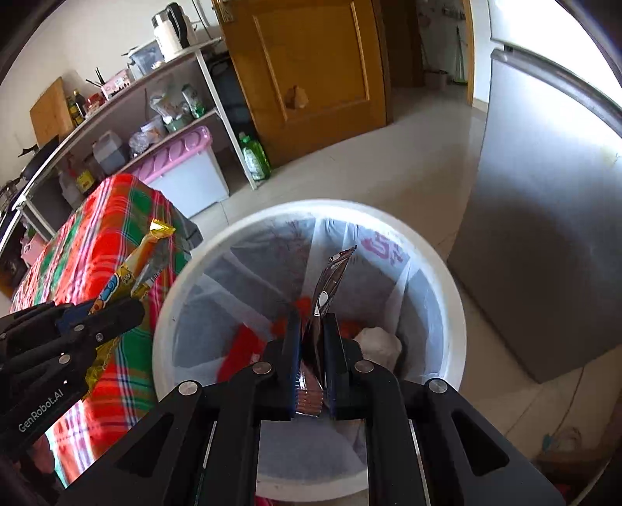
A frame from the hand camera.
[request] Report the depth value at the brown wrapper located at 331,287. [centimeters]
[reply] I'd say 12.6 centimeters.
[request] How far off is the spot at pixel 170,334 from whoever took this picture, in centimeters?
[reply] 17.8 centimeters, roughly.
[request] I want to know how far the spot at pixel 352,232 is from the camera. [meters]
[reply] Roughly 0.222 meters.
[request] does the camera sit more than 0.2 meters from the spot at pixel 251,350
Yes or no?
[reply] yes
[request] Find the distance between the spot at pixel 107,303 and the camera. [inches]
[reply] Close to 4.1 inches.
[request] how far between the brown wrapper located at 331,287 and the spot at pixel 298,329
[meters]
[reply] Around 0.031 meters.
